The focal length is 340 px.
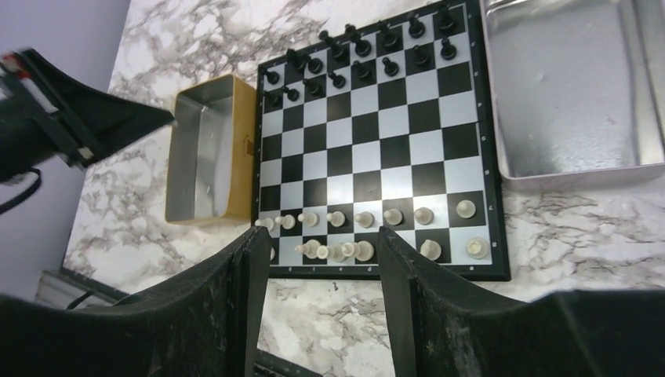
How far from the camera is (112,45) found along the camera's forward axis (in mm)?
737

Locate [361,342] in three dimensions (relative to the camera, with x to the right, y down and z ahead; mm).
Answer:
(27, 153, 343)

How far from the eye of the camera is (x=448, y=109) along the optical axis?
1.069 feet

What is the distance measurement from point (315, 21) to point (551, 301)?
47.9cm

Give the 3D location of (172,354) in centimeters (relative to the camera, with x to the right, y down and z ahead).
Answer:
(-2.9, 3.0, 6.1)

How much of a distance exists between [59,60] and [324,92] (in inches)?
23.72

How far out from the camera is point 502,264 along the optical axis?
0.281 meters

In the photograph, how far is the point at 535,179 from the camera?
256 mm

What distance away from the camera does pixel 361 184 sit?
1.164 ft

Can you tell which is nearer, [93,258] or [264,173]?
[264,173]

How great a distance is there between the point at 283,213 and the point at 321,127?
0.356 feet

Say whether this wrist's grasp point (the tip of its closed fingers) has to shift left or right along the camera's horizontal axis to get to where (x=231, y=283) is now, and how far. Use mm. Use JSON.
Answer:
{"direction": "left", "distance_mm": 23}

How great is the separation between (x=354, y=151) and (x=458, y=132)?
0.106m

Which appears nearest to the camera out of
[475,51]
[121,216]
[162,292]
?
[162,292]

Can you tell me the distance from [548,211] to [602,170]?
0.061 metres

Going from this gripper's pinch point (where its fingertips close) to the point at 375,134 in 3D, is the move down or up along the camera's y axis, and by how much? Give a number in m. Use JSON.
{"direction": "up", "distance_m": 0.078}

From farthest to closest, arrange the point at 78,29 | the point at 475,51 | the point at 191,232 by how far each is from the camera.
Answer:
the point at 78,29
the point at 191,232
the point at 475,51

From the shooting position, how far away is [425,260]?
0.101 meters

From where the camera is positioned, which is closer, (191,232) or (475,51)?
(475,51)

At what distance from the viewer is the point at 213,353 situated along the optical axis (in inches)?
3.17

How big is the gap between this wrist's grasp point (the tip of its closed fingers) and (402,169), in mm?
205

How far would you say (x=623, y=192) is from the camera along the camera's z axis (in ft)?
0.868

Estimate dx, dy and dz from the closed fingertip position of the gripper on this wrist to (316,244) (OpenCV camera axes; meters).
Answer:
(-0.014, 0.038, 0.210)

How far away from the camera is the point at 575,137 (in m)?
0.283

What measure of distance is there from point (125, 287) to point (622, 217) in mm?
638

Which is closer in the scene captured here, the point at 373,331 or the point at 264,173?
the point at 373,331

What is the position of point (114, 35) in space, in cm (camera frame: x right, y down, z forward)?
(-48.2, -33.9, 73.8)
